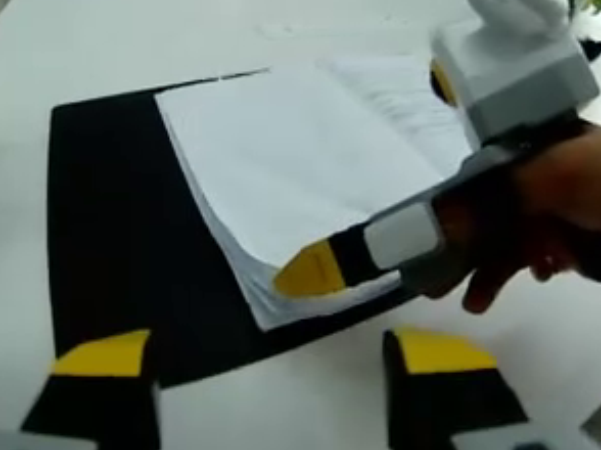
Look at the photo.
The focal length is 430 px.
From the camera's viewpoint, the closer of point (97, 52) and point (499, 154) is point (499, 154).
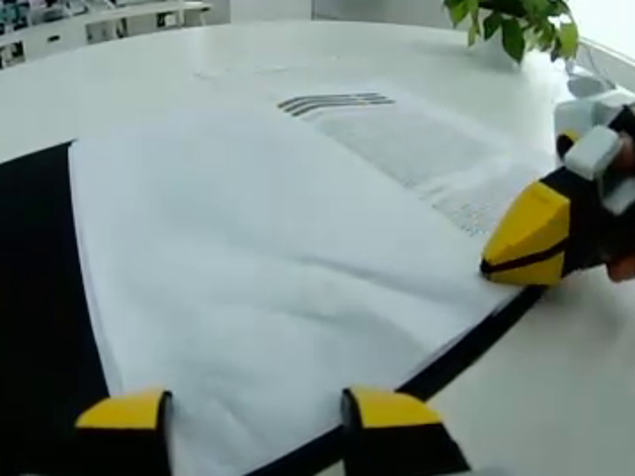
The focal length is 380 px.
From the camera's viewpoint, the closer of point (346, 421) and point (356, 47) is point (346, 421).
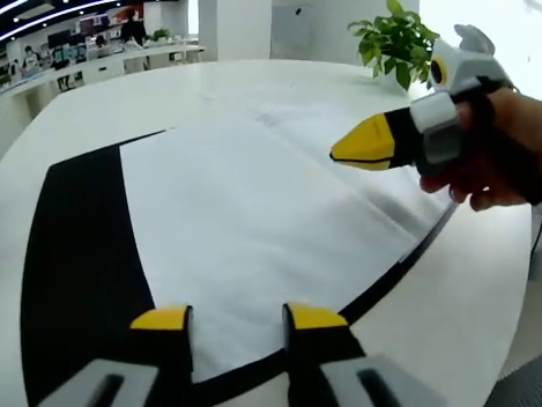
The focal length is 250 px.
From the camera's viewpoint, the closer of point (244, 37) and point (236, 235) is point (236, 235).
